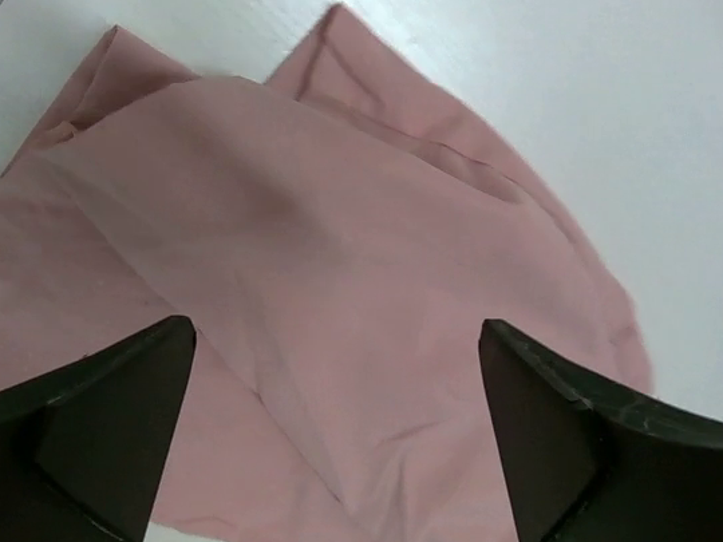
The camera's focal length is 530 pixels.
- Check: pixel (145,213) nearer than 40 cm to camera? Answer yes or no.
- Yes
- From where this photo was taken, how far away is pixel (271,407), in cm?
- Around 31.9 cm.
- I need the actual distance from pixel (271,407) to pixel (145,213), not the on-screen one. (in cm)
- roughly 13.9 cm
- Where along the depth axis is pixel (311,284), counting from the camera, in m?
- Estimated at 0.292 m.
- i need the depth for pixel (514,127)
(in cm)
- Around 28.5 cm.
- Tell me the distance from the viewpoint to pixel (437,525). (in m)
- About 0.409 m from the camera.
